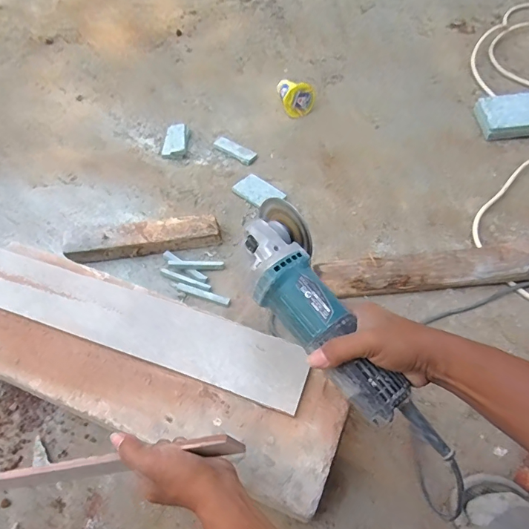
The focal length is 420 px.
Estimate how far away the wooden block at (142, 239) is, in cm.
79.7
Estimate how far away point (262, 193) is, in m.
0.857
